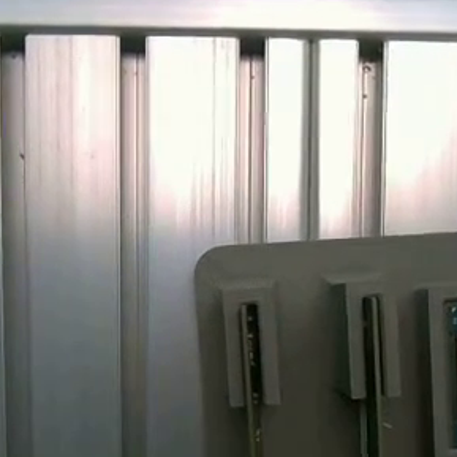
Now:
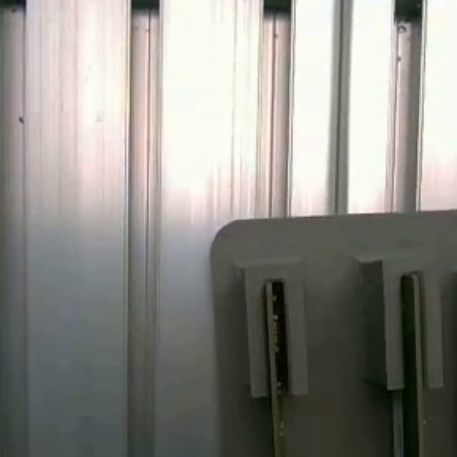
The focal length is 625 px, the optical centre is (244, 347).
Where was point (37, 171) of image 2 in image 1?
[37, 201]
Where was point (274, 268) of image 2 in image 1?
[249, 291]
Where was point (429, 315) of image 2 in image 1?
[387, 331]
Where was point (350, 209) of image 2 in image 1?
[321, 230]
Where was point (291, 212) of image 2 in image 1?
[267, 236]
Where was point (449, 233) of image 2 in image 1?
[410, 254]
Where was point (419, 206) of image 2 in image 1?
[383, 230]
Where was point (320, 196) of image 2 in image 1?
[293, 222]
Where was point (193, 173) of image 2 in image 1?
[178, 202]
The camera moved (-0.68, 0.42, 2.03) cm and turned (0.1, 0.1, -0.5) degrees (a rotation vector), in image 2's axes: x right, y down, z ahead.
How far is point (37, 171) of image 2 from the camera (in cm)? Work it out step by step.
In image 1: (37, 201)
Lens distortion: small
With the camera's turn undone = (37, 201) rotated by (-0.1, -0.1, 0.5) degrees = (37, 200)
Disparity in y = 200 − 171 = 29 px
Pixels from centre = 200 − 347 = -147 px
Depth = (focal length × move down − pixels from centre × move ahead) ÷ disparity = (625 × 0.42 − (-147) × 2.03) ÷ 29 = (262.5 − (-298.41)) ÷ 29 = 560.91 ÷ 29 = 19.3 cm
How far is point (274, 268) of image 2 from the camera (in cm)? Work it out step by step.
In image 1: (249, 291)
Lens distortion: small
With the camera's turn undone = (249, 291) rotated by (-0.1, -0.1, 0.5) degrees = (248, 292)
Disparity in x = 248 − 274 = -26 px
Pixels from centre = 248 − 244 = 4 px
Depth = (focal length × move right − pixels from centre × move ahead) ÷ disparity = (625 × (-0.68) − 4 × 2.03) ÷ (-26) = (-425 − 8.12) ÷ (-26) = -433.12 ÷ (-26) = 16.7 cm
